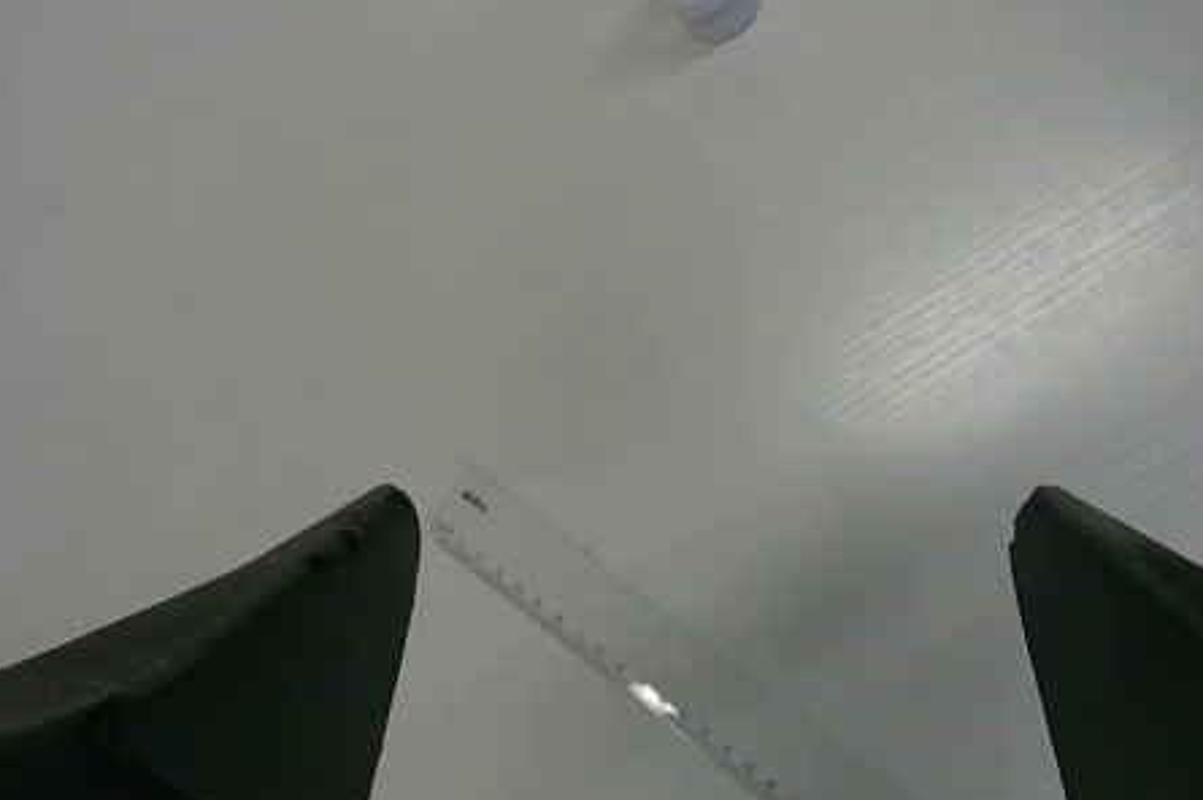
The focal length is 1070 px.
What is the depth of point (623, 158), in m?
0.404
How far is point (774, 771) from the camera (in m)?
0.378
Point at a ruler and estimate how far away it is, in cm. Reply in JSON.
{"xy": [817, 787], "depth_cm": 37.4}
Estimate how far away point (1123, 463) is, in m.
0.356
